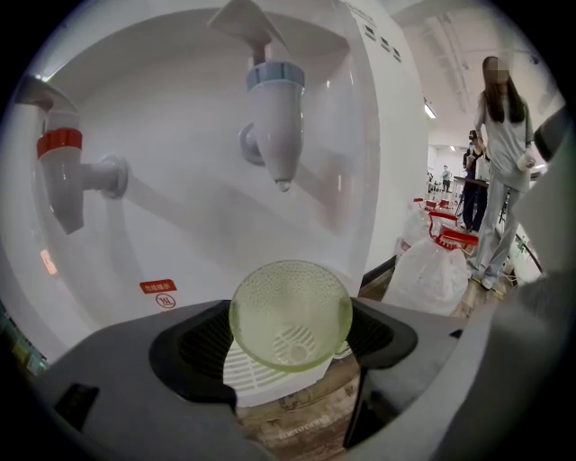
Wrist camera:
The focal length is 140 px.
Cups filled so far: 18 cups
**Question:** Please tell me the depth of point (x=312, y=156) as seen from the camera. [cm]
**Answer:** 10 cm.

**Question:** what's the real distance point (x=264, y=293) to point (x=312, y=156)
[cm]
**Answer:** 12 cm.

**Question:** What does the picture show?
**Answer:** A gripper holds a translucent greenish cup in front of a white water dispenser with a red-banded tap and a blue-banded tap, with people and white bags in the room to the right.

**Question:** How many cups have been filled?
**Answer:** 18 cups

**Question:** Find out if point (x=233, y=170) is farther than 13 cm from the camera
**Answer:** No.

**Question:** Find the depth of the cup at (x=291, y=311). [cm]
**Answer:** 10 cm.

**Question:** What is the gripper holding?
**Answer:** A translucent greenish cup

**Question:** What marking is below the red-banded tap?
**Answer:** A red label with white writing

